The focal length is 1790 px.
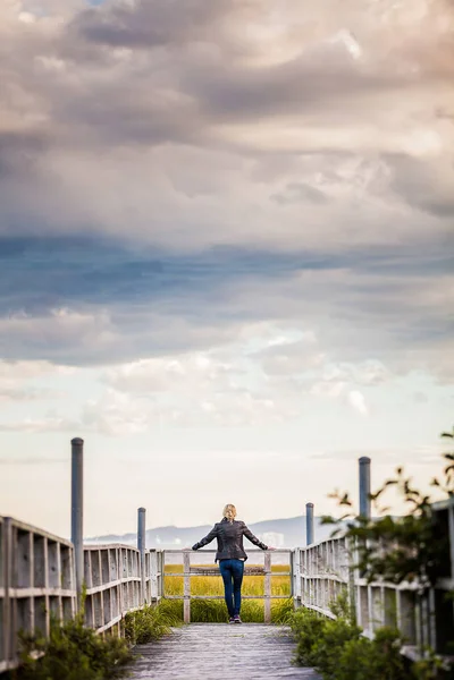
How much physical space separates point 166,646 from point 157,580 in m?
10.6

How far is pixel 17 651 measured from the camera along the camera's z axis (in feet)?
43.1

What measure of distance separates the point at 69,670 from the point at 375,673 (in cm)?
251

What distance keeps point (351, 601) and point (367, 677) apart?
169 inches

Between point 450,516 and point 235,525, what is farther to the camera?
point 235,525

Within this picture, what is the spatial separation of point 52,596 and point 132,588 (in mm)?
11232

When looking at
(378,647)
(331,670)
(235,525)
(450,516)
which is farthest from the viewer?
(235,525)

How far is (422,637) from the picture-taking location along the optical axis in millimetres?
12518

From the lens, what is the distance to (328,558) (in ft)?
72.8

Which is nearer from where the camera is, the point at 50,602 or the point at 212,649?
the point at 50,602

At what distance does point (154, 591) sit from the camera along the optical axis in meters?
34.7

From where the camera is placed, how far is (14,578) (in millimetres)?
12934

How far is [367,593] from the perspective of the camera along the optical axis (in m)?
16.9

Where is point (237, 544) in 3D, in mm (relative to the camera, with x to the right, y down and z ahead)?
(193, 3658, 31903)

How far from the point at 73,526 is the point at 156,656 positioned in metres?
4.81

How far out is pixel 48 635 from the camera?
580 inches

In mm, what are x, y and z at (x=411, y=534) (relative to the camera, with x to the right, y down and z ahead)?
(1207, 1274, 11696)

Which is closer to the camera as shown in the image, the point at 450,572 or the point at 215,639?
the point at 450,572

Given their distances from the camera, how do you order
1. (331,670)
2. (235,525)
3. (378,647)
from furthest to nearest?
(235,525), (331,670), (378,647)

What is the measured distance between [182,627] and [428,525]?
21.1m

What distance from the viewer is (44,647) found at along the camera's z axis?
13846 millimetres

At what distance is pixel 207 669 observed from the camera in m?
19.9

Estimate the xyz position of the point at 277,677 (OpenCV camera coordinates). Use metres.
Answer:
(0.52, 3.50, 18.53)
